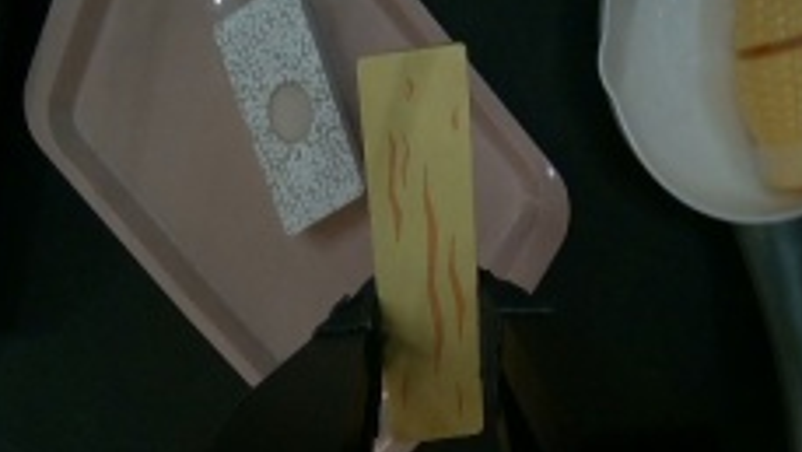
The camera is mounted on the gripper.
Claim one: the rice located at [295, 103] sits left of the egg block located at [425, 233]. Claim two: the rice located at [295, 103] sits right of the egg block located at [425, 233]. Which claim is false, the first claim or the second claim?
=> the second claim
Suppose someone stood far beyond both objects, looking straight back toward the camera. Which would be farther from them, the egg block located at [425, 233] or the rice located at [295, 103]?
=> the egg block
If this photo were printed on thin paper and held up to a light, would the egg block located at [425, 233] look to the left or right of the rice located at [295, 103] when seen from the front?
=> right
